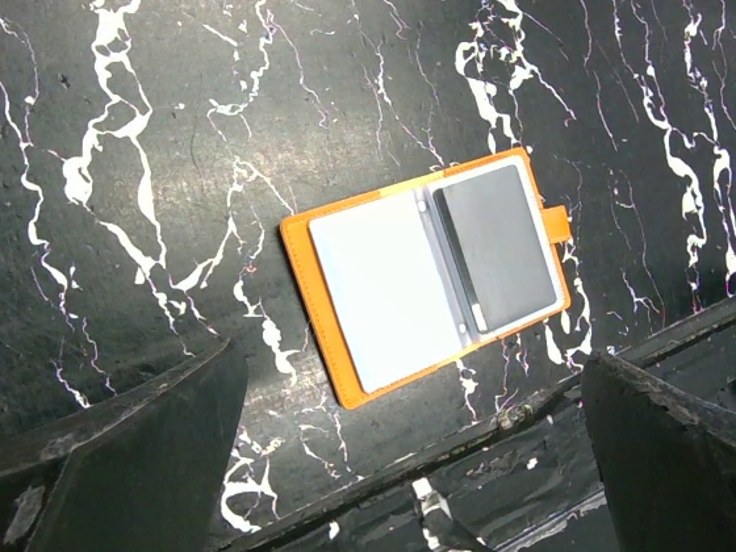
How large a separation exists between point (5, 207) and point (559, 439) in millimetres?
321

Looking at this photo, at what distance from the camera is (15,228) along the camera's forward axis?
0.840ft

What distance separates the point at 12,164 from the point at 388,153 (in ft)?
0.57

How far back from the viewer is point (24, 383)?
25.5 centimetres

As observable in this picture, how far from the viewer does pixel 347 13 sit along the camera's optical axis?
30.9cm

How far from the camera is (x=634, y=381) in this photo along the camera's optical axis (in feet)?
0.36

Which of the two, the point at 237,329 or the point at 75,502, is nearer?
the point at 75,502

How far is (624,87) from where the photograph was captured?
374mm

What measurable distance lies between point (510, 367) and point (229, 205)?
0.607ft

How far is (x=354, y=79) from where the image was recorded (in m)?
0.31

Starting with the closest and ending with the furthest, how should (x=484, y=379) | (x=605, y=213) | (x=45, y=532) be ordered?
1. (x=45, y=532)
2. (x=484, y=379)
3. (x=605, y=213)

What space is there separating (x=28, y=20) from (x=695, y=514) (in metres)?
0.30

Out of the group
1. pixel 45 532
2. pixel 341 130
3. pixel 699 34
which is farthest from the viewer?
pixel 699 34

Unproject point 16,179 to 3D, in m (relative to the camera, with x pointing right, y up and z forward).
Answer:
(-0.150, 0.041, 0.257)

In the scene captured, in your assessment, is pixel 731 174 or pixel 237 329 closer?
pixel 237 329

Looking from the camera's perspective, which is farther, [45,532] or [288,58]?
[288,58]

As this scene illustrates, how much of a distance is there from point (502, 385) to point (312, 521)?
132 mm

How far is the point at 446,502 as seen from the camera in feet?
1.06

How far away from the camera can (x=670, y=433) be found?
0.300 ft

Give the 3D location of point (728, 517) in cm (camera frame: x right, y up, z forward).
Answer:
(5.0, -3.4, 7.4)

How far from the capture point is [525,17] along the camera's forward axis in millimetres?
348

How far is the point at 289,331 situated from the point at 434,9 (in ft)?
0.66

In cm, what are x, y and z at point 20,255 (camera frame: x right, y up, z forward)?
(-14.8, 0.9, 25.6)
